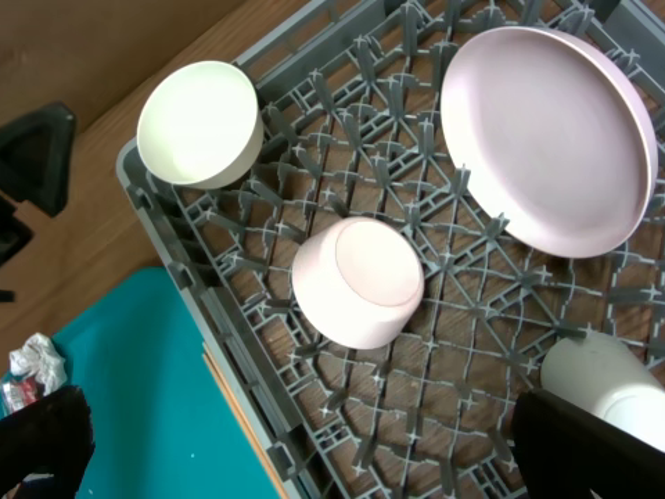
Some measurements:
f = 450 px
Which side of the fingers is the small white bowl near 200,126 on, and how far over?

Left by 3.9 inches.

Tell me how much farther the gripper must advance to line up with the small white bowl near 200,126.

~14.0 inches.

